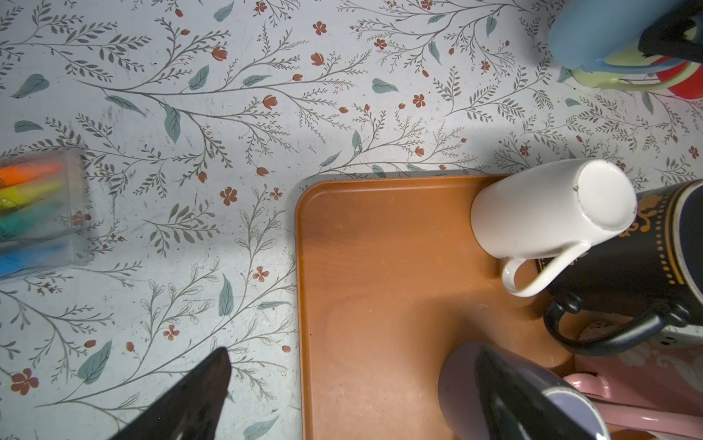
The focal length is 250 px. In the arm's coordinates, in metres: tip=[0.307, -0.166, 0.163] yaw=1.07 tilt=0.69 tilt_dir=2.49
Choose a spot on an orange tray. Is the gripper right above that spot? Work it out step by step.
Orange tray: at (401, 292)
Spot straight below the gripper: (330, 313)
Error right in the picture: about 0.072 m
Error up in the picture: about 0.018 m
Picture right, in the arm's axes = (cos(yaw), sin(yaw)) = (cos(1.07), sin(1.07)) = (0.480, 0.877)
Picture up, in the arm's axes = (-sin(yaw), cos(yaw)) = (-0.877, 0.480)
Move = error right * picture right + error up * picture up = 0.072 * (0.480, 0.877) + 0.018 * (-0.877, 0.480) = (0.019, 0.072) m
Goal = tip + move = (0.307, -0.166) + (0.019, 0.072) = (0.326, -0.094) m
Length of the move = sqrt(0.019^2 + 0.072^2) = 0.074 m
Lined up (within 0.02 m)? 0.074 >= 0.02, so no
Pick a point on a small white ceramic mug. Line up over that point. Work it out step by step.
Small white ceramic mug: at (565, 205)
Spot straight below the gripper: (330, 313)
Error right in the picture: about 0.168 m
Error up in the picture: about 0.079 m
Picture right, in the arm's axes = (cos(yaw), sin(yaw)) = (cos(1.07), sin(1.07)) = (0.480, 0.877)
Picture up, in the arm's axes = (-sin(yaw), cos(yaw)) = (-0.877, 0.480)
Move = error right * picture right + error up * picture up = 0.168 * (0.480, 0.877) + 0.079 * (-0.877, 0.480) = (0.011, 0.185) m
Goal = tip + move = (0.307, -0.166) + (0.011, 0.185) = (0.318, 0.019) m
Length of the move = sqrt(0.011^2 + 0.185^2) = 0.185 m
Lined up already (within 0.02 m)? 0.185 >= 0.02, so no
